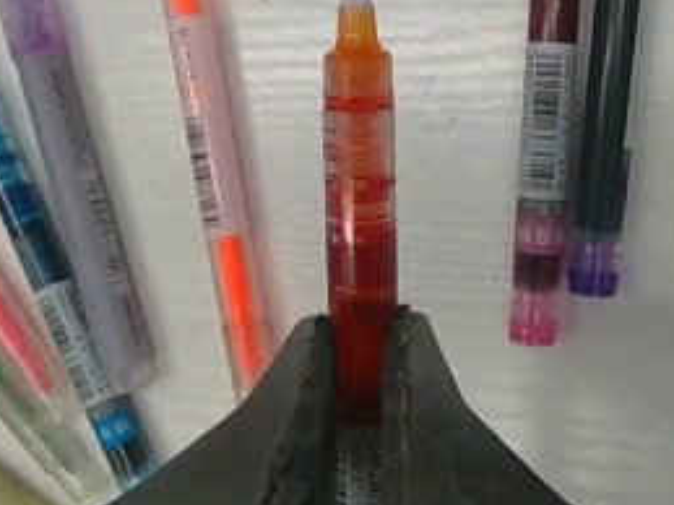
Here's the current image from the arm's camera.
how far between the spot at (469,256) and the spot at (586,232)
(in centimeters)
About 2.7 centimeters, straight-line.

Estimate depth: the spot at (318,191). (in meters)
0.221 meters.

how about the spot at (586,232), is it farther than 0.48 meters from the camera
No

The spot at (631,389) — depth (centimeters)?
Its depth is about 20.0 centimeters.

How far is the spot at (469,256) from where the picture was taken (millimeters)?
210 millimeters.

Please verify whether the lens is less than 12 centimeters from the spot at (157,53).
No

